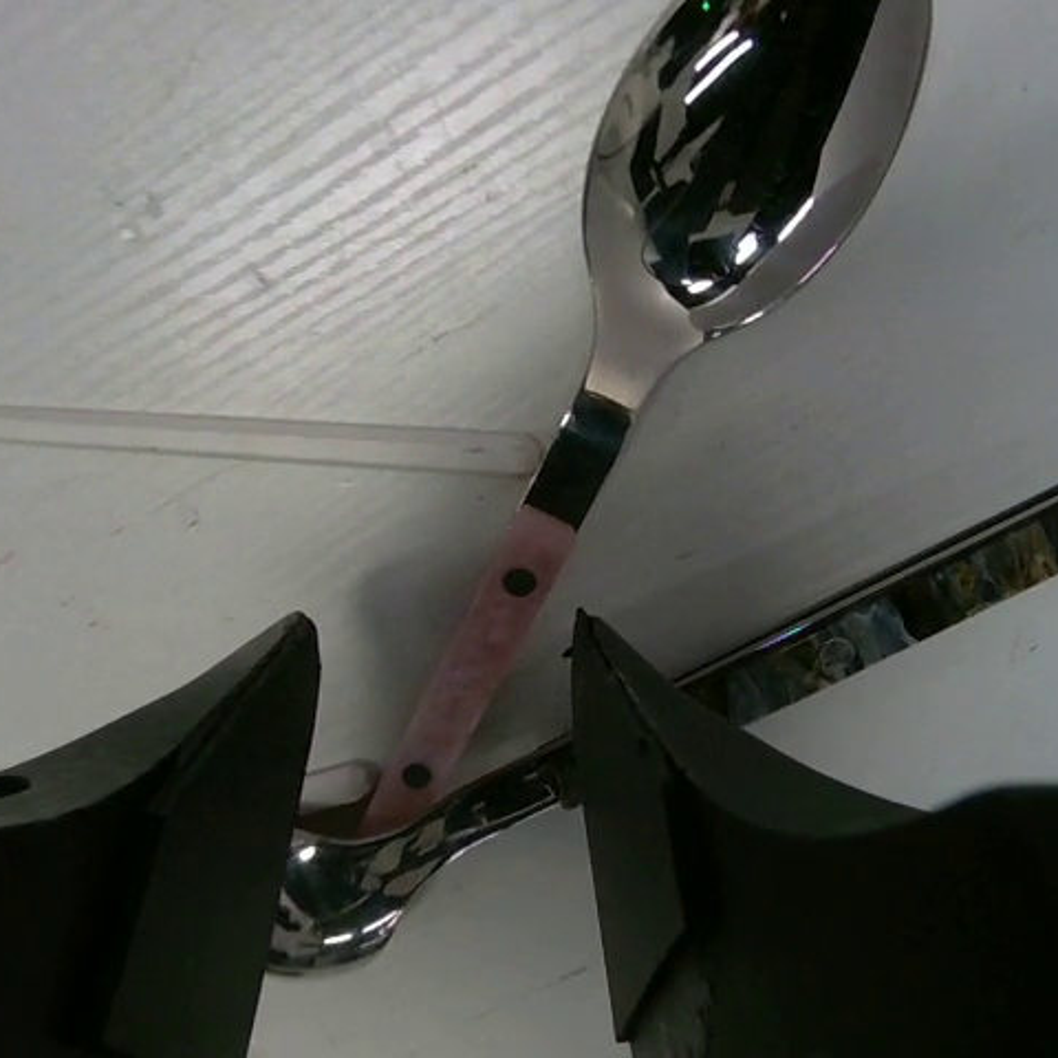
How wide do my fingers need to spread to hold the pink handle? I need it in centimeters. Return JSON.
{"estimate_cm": 1.2}
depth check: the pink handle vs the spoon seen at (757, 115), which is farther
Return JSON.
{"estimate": "pink handle"}
